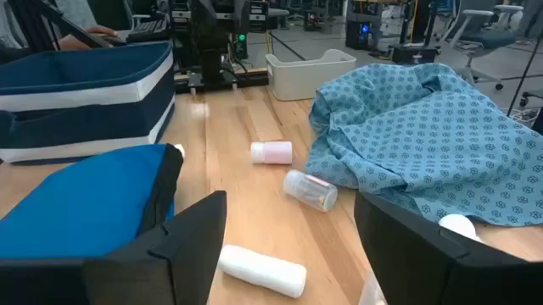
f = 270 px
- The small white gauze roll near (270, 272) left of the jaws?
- Yes
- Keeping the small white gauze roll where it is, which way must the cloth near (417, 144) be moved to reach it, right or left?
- Left
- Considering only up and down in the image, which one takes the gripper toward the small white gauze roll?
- Down
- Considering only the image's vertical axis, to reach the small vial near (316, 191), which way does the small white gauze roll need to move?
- Up
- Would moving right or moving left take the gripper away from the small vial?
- Left
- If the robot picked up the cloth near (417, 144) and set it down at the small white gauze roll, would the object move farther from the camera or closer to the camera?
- Closer
